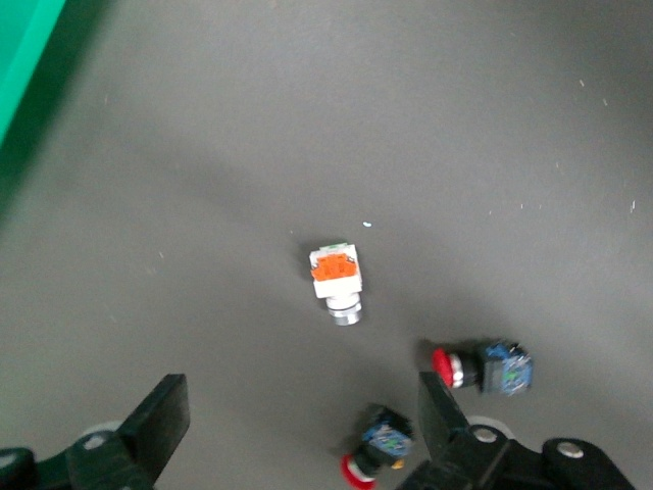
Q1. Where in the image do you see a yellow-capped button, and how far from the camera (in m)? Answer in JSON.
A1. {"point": null, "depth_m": null}

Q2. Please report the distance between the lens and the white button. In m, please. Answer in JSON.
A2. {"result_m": 0.315}

